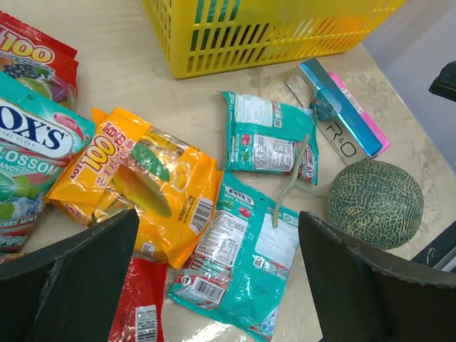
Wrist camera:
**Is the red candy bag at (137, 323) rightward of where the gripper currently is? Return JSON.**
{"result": false}

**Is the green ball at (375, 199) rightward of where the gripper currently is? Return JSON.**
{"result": true}

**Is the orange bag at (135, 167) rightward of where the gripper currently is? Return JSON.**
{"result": false}

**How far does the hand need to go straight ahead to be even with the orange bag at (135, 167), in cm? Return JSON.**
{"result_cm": 13.1}

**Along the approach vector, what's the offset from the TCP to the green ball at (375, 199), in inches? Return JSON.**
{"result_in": 4.3}

